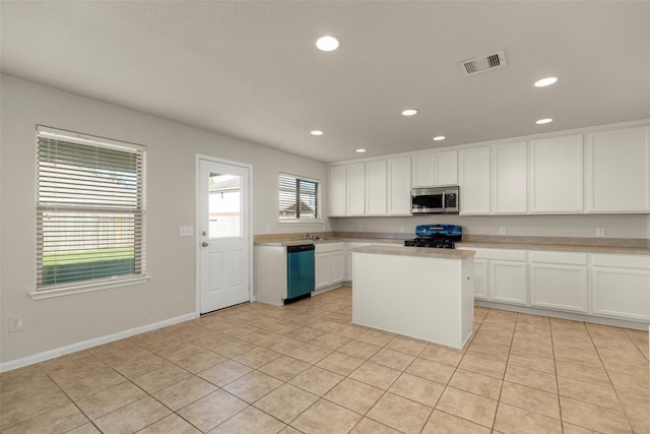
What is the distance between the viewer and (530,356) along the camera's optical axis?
284 centimetres

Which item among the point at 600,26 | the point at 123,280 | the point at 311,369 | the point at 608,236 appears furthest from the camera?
the point at 608,236

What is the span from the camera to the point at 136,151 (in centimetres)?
346

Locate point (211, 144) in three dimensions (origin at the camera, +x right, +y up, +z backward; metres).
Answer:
(-1.55, 0.99, -4.23)

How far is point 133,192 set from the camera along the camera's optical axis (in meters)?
3.42

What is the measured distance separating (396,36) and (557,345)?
327 cm

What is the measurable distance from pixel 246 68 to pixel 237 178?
7.67 feet

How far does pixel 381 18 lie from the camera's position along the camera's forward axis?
1.87 m

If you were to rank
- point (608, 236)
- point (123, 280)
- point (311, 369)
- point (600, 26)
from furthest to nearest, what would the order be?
point (608, 236), point (123, 280), point (311, 369), point (600, 26)

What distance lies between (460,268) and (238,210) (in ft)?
10.3

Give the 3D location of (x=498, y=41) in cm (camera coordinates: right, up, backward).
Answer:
(117, 118, -209)

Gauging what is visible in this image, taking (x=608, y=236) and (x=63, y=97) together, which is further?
(x=608, y=236)

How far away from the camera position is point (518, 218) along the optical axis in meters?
4.77

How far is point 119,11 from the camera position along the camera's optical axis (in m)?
1.80

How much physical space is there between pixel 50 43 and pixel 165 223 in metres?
2.00

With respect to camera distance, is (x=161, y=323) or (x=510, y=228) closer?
(x=161, y=323)

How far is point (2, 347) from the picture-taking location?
256cm

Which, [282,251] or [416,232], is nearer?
[282,251]

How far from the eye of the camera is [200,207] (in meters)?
4.07

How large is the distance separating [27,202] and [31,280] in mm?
678

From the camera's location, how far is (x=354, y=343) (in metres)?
3.17

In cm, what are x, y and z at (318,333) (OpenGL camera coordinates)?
(-7, -130, -343)

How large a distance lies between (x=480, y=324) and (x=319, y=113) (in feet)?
10.3
